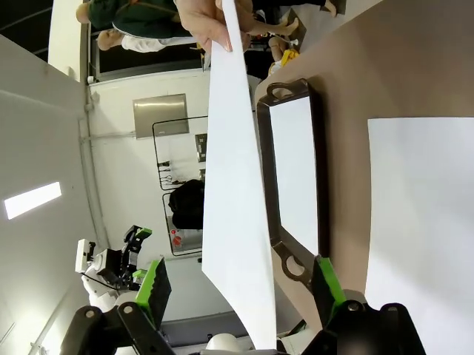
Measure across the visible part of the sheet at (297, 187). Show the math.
Real size ≈ 29.8 cm
Edges: (289, 101), (303, 245)
Apparent size = √((303 − 289)² + (245 − 101)²) = 145 px
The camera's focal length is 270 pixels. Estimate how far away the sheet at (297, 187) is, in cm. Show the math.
Depth = focal length × real size ÷ apparent size = 270 × 29.8 ÷ 145 = 55.5 cm
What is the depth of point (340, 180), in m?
0.381
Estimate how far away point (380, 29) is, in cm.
23.1
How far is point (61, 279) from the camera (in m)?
2.394
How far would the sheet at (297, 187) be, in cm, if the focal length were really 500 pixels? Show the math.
Depth = focal length × real size ÷ apparent size = 500 × 29.8 ÷ 145 = 102.8 cm
